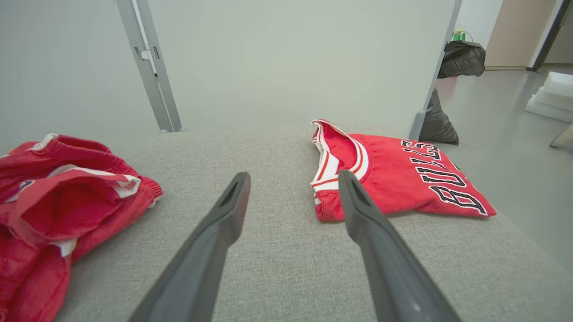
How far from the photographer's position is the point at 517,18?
2.440m

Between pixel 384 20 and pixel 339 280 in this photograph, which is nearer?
pixel 339 280

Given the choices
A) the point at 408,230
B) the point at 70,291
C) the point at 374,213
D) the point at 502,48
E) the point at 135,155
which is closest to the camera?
the point at 374,213

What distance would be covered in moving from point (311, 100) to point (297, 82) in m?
0.089

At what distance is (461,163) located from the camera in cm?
110.5

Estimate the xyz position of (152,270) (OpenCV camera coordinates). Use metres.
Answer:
(-0.122, 0.101, 0.198)

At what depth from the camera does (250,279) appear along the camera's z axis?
194 mm

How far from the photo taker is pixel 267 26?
2.165 ft

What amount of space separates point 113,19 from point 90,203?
640mm

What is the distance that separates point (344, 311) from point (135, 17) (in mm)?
814

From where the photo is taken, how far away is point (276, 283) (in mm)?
191

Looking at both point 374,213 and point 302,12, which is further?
point 302,12

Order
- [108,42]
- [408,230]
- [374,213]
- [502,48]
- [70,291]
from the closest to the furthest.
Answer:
[374,213]
[70,291]
[408,230]
[108,42]
[502,48]

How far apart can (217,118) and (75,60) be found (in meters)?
0.437

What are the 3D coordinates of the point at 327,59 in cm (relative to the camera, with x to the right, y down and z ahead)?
(14.0, -34.1, 74.1)

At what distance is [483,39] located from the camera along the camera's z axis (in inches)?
99.39

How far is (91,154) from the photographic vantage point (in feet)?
0.832

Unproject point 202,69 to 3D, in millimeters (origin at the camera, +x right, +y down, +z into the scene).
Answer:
(-264, -287, 693)

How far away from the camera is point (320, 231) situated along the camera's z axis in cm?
23.6

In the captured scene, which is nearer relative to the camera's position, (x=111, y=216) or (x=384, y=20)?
(x=111, y=216)

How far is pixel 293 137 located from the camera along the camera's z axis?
0.420 m

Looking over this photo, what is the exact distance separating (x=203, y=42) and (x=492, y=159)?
1.465 metres

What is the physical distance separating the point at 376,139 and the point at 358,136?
0.028 metres
